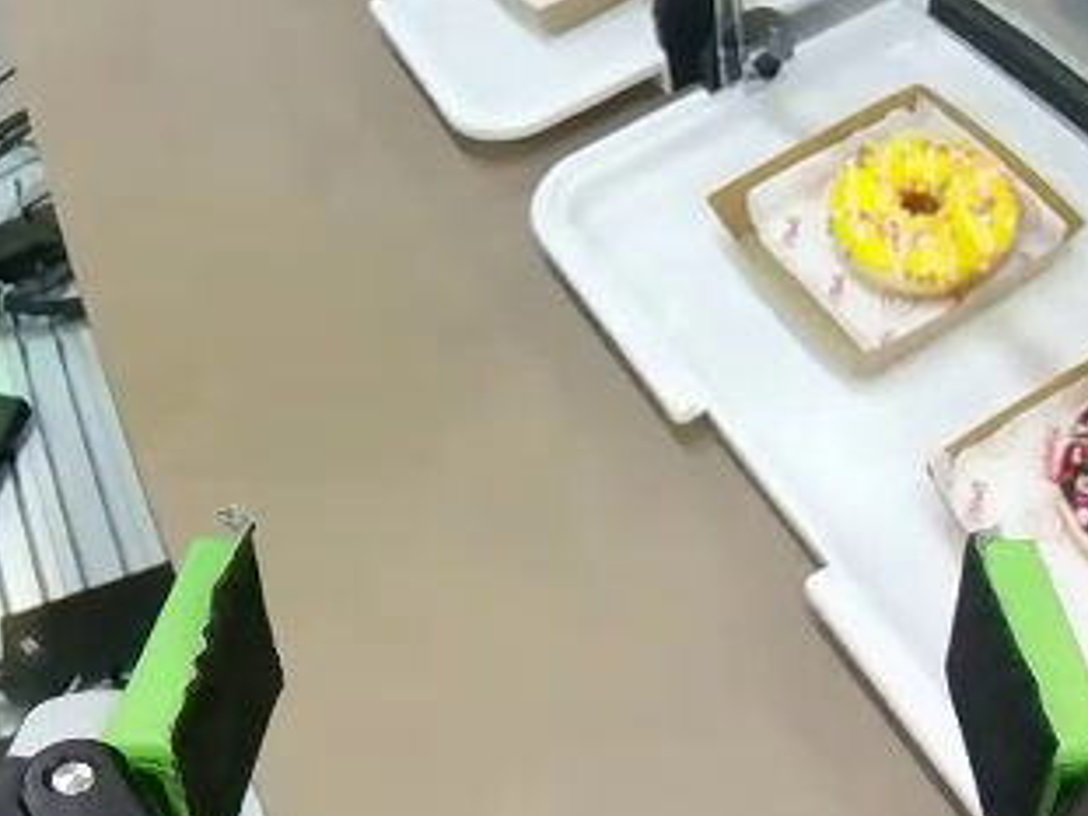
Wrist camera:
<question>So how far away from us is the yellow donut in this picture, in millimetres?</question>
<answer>~619 mm</answer>
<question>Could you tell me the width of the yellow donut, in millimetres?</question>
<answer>~90 mm</answer>
